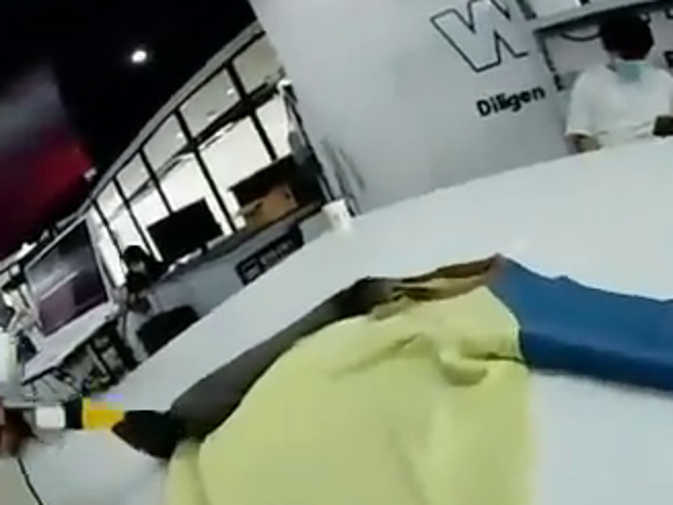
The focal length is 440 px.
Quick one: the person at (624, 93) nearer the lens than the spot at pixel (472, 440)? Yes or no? No
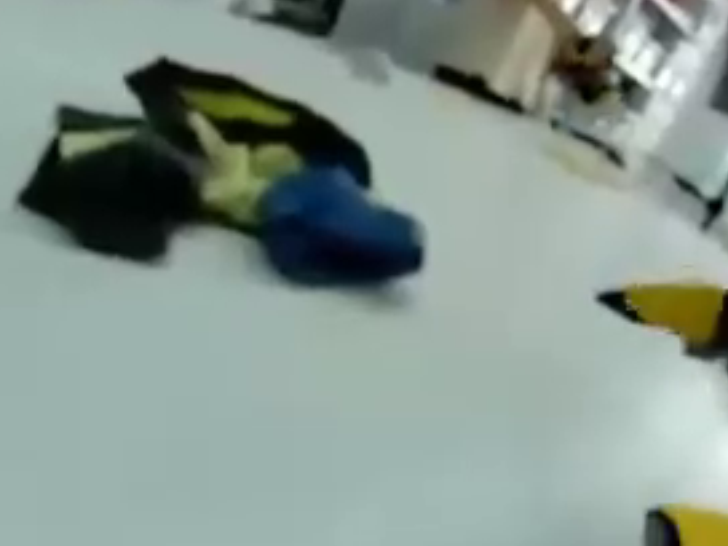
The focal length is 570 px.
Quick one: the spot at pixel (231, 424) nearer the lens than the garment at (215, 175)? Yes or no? Yes
